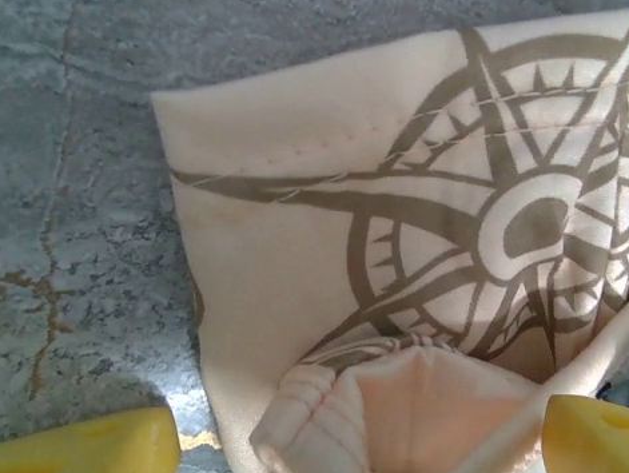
Prompt: Estimate depth: the point at <572, 307>.
Response: The camera sees the point at <572, 307> at a depth of 10.7 centimeters.

Prompt: How much distance separates the camera from the point at <530, 111>?
Response: From the viewpoint of this photo, the point at <530, 111> is 9.1 centimeters away.

Prompt: From where the camera is, is the point at <218, 394> the more distant one compared to the point at <609, 316>? (Y/N)
Response: N

Prompt: Tell me if the point at <18, 255> is beyond 10 centimeters from the camera. (Y/N)
Response: N

